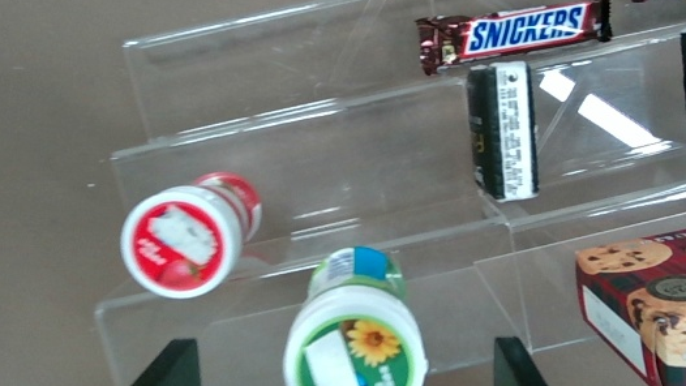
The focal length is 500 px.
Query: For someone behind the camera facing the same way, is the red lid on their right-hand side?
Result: no
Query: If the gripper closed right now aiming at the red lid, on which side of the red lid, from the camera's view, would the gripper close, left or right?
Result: right
